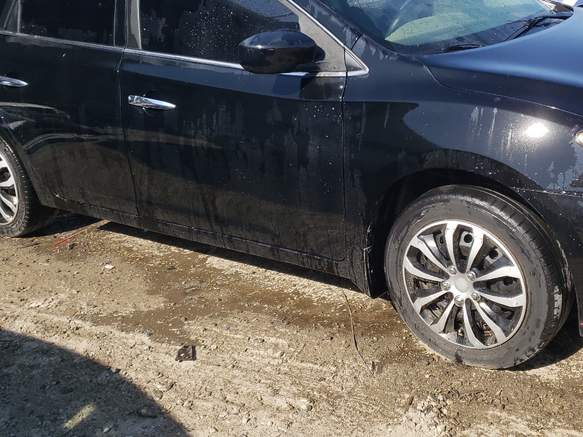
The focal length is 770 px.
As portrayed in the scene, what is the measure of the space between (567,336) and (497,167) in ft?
3.30

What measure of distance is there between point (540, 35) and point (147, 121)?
6.07 feet

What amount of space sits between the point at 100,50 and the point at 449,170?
192cm

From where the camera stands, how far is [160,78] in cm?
361

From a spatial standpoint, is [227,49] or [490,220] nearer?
[490,220]

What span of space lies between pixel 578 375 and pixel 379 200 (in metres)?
1.04

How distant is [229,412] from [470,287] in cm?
103

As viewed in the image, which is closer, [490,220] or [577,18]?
[490,220]

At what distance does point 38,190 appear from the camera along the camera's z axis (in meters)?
4.52

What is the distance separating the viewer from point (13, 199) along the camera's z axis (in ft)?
15.5

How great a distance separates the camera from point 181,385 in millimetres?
3214

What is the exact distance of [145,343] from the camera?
3.57 meters

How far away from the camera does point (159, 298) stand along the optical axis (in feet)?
13.1

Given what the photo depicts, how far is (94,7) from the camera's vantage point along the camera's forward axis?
3.92 meters

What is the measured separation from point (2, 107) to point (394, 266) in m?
2.51

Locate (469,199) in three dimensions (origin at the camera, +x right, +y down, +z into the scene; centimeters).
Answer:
(66, -7, 282)

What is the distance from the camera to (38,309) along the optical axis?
158 inches

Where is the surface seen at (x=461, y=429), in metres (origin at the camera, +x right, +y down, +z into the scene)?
(0.61, 0.75, 2.75)

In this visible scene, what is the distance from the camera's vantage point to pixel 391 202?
3.12 meters

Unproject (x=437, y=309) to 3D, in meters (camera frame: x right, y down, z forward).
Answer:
(0.58, 0.36, 3.08)
